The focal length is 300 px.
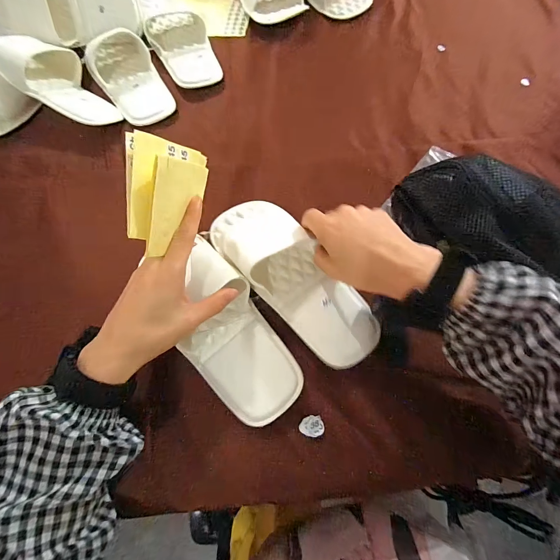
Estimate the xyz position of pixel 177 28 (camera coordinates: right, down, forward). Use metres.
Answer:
(-0.183, -0.450, 0.544)

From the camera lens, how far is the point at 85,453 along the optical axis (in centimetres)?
25.1

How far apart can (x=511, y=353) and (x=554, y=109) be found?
47.3 cm

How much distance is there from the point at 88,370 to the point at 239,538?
0.347 meters

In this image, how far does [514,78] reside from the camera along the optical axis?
1.615 ft

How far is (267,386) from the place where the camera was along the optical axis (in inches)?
11.74

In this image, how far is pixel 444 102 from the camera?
479 mm

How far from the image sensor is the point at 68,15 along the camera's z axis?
48.9cm

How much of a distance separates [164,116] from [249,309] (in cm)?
35.6

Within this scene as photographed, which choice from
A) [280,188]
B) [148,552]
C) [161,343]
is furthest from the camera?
[148,552]

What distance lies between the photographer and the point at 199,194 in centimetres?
31.0

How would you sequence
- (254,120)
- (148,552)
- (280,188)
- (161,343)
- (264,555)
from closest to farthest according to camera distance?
(161,343) → (264,555) → (280,188) → (254,120) → (148,552)

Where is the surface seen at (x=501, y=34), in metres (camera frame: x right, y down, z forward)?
(0.394, -0.437, 0.543)

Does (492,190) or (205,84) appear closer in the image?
(492,190)

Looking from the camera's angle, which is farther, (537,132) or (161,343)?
(537,132)

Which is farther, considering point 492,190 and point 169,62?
point 169,62

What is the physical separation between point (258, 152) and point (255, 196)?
8.7 centimetres

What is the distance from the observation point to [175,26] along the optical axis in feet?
1.795

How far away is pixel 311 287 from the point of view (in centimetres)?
33.9

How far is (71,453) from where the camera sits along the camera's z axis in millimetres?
244

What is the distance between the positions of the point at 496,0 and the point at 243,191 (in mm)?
639

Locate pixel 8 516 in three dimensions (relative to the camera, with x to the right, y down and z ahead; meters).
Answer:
(-0.201, 0.175, 0.225)

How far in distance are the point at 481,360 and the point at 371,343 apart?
0.323 ft
